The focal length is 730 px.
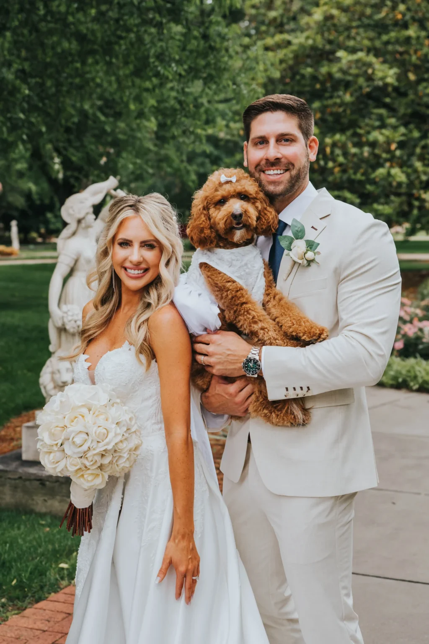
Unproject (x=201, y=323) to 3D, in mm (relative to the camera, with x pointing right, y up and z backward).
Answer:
(-52, -4, -2934)

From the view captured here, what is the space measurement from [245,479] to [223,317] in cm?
71

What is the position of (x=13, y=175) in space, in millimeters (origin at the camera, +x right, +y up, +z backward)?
(-6264, 4569, -22562)

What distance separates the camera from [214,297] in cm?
307

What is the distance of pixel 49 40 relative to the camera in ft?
33.1

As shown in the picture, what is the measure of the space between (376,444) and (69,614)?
13.3 ft

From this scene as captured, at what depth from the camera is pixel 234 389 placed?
117 inches

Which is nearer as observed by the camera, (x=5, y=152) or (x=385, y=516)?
(x=385, y=516)

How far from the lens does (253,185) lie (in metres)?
2.95

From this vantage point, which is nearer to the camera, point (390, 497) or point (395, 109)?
point (390, 497)

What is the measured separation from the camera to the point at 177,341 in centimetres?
284

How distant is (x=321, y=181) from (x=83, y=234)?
12.8 meters

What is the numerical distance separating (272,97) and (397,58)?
51.4ft

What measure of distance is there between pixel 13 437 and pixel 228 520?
6.20m

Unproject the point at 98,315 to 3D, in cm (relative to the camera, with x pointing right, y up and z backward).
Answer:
(-51, 3, -321)

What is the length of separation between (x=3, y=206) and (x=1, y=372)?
34.1m

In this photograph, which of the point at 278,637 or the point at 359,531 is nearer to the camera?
the point at 278,637

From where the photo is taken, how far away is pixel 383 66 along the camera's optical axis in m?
16.2

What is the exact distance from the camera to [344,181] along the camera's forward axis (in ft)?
59.3

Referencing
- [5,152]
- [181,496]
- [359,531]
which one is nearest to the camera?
[181,496]

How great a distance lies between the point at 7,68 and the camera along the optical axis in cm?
1023

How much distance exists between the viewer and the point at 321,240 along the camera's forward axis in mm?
2855

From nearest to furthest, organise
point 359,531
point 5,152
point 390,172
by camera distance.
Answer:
1. point 359,531
2. point 5,152
3. point 390,172
